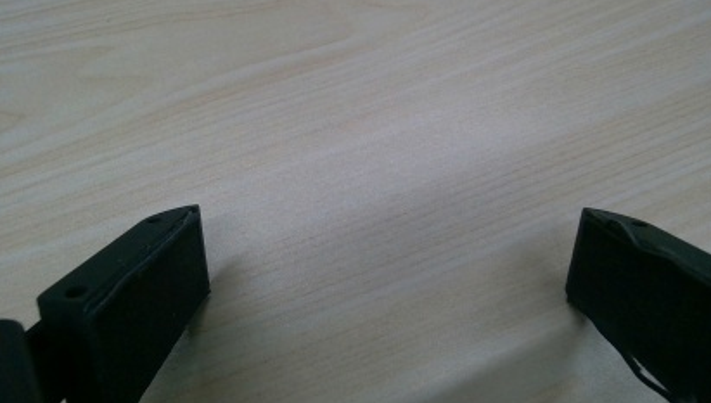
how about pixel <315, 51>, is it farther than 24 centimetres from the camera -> No
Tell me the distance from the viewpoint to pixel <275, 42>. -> 14.1 centimetres
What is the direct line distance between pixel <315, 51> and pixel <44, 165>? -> 9.7 centimetres
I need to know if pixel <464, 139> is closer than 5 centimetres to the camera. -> No
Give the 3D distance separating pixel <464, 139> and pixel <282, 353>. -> 8.4 centimetres
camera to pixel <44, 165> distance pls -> 11.7 centimetres
